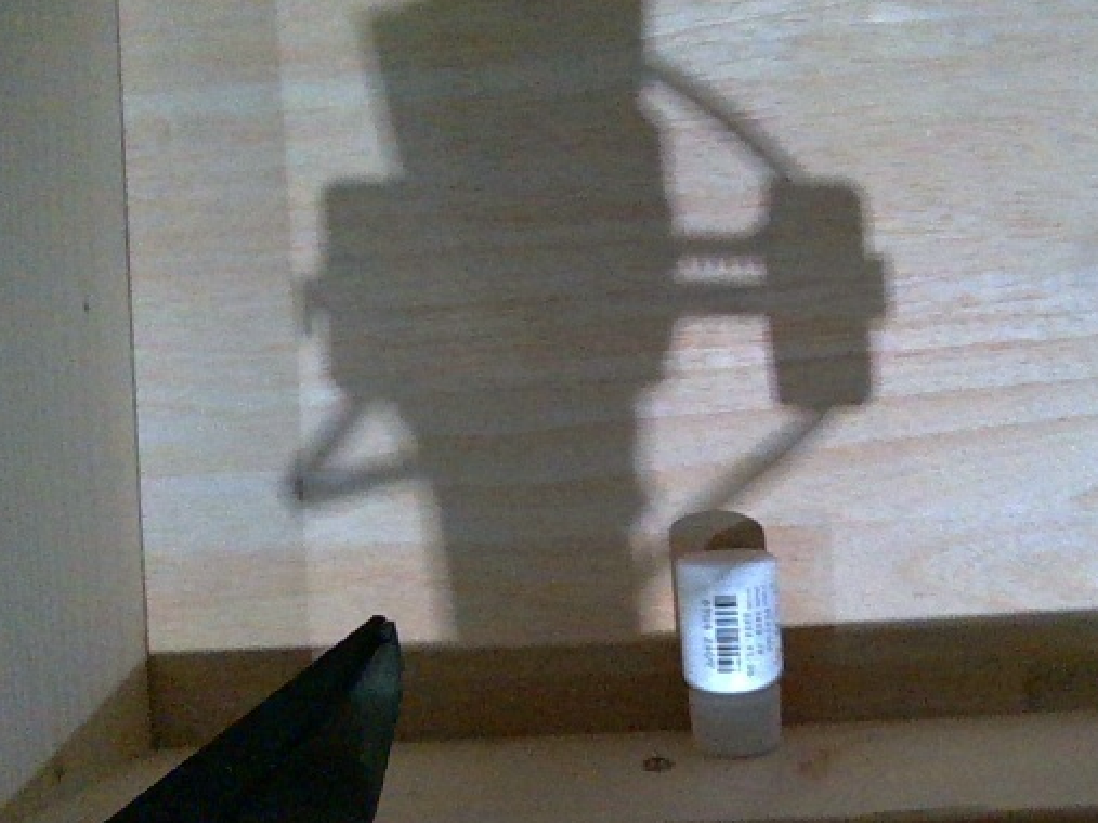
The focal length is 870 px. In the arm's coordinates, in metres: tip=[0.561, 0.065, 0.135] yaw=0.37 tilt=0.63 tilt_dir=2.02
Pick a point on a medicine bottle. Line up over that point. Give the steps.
Medicine bottle: at (730, 655)
Where the gripper would land: (730, 592)
Gap right in the image ≈ 0.000 m
Gap up in the image ≈ -0.017 m
Image right, in the arm's axes = (cos(yaw), sin(yaw)) = (cos(0.37), sin(0.37)) = (0.932, 0.362)
Image up, in the arm's axes = (-sin(yaw), cos(yaw)) = (-0.362, 0.932)
Move = gap right × image right + gap up × image up = 0.000 × (0.932, 0.362) + (-0.017) × (-0.362, 0.932) = (0.006, -0.016) m
Goal = tip + move = (0.561, 0.065) + (0.006, -0.016) = (0.567, 0.049) m
Length of the move = √(0.006² + (-0.016)²) = 0.017 m
Lined up before moving (within 0.02 m)? 0.017 < 0.02, so yes
